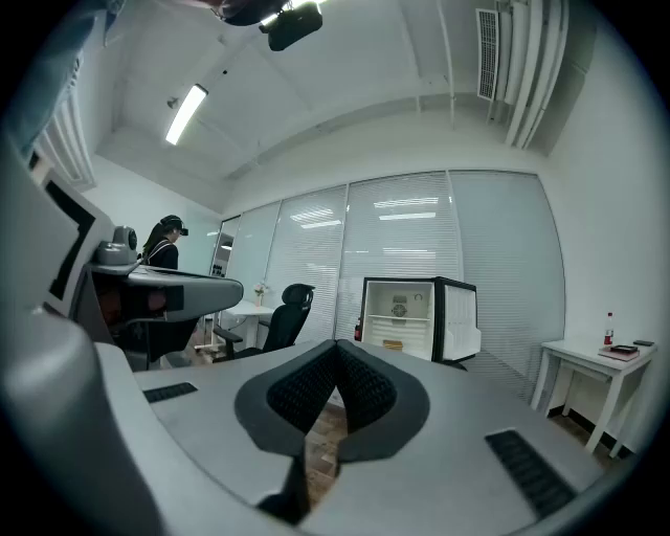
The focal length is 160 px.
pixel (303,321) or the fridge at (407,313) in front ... the fridge at (407,313)
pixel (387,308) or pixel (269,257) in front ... pixel (387,308)
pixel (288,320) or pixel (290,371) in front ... pixel (290,371)
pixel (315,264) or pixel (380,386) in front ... pixel (380,386)
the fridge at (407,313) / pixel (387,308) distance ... 13.7 cm
